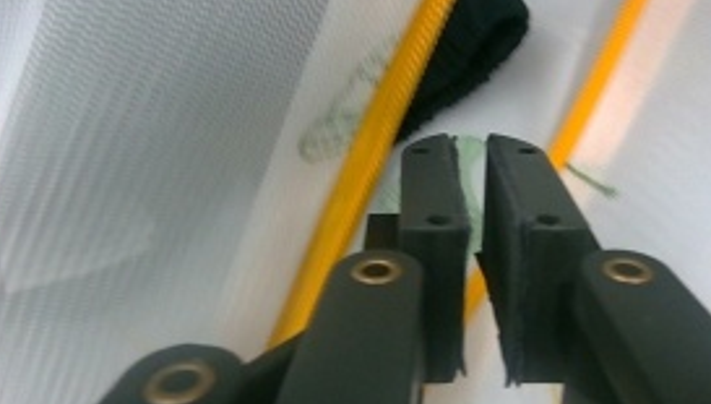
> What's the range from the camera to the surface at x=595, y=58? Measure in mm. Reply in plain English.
The surface at x=595, y=58 sits 159 millimetres from the camera.
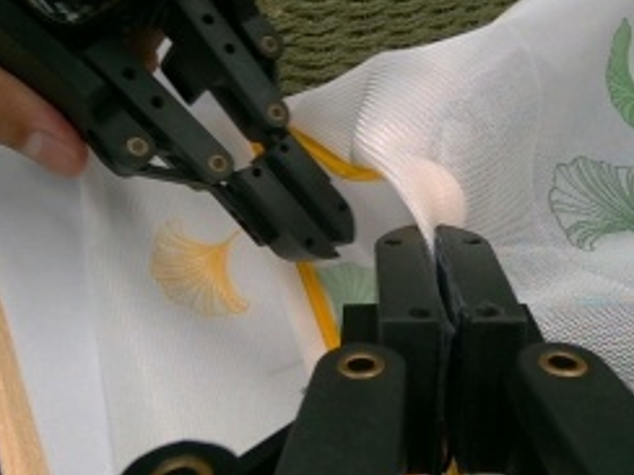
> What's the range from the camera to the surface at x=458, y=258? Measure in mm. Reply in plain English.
The surface at x=458, y=258 sits 94 millimetres from the camera.
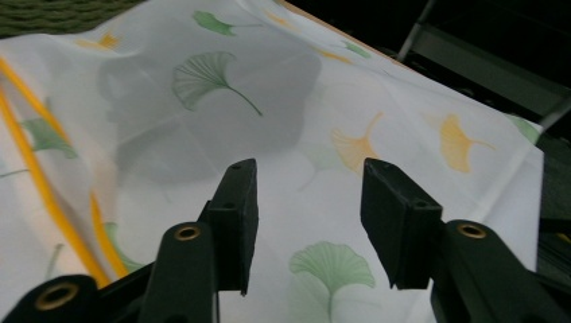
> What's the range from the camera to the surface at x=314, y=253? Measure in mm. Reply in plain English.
The surface at x=314, y=253 sits 203 millimetres from the camera.
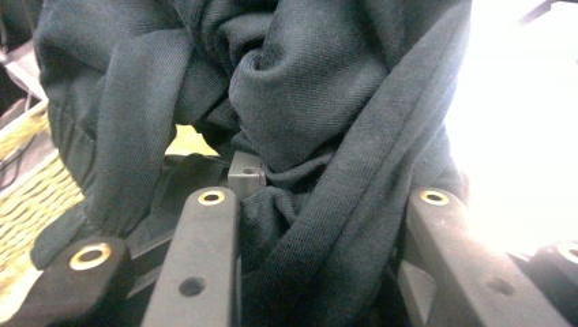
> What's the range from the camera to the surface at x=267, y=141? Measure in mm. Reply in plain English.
The surface at x=267, y=141 sits 86 millimetres from the camera.
